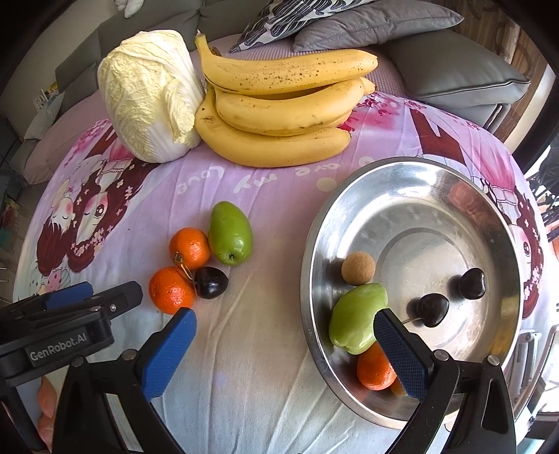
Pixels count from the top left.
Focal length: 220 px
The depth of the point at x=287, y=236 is 7.3 inches.
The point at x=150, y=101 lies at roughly 5.2 inches from the camera.
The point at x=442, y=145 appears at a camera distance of 8.6 inches.
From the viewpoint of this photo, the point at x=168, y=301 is 5.7 inches away.
